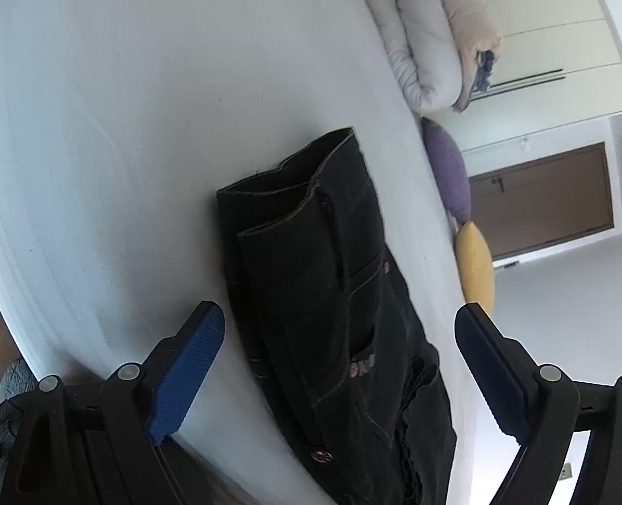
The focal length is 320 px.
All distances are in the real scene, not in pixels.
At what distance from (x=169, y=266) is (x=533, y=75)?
138.90 inches

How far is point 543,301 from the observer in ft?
7.62

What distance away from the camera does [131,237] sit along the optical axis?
0.12 meters

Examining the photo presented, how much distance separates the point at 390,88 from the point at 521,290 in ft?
8.63

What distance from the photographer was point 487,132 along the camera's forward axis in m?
2.75

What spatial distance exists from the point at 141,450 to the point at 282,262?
10.9 cm

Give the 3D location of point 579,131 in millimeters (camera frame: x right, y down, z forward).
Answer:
(2774, -1198, 2304)

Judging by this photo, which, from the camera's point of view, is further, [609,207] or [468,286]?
[609,207]

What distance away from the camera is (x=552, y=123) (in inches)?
93.37

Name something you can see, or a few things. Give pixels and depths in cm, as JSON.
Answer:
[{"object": "purple cushion", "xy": [448, 174], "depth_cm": 124.8}, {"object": "brown door", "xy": [541, 205], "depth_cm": 279.8}, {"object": "yellow cushion", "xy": [476, 262], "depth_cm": 119.0}, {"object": "white bed sheet", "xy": [141, 91], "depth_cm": 13.5}]

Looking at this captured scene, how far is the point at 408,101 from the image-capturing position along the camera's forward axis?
3.502 feet

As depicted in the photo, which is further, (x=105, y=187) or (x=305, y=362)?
(x=305, y=362)

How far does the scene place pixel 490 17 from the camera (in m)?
0.85

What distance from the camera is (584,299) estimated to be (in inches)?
80.91

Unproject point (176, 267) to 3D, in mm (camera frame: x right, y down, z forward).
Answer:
(-65, 8, 145)

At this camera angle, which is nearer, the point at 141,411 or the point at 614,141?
the point at 141,411

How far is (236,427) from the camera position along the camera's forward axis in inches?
5.96

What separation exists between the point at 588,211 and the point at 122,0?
3.97m
